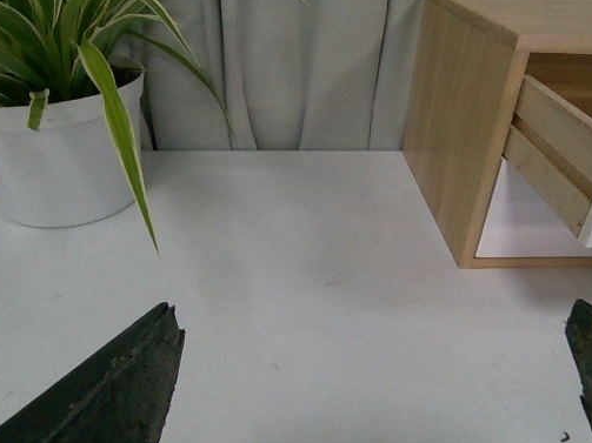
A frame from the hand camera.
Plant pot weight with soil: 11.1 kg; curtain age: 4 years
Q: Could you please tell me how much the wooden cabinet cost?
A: Sorry, the photo can't show that.
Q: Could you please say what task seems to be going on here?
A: No clear task is under way, as the gripper is just open over a mostly empty white surface.
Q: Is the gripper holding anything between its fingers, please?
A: No, it's empty.
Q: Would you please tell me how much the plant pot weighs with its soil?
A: 11.1 kg
Q: Which one is less deep in the scene, pixel (231, 410) or pixel (51, 336)?
A: pixel (231, 410)
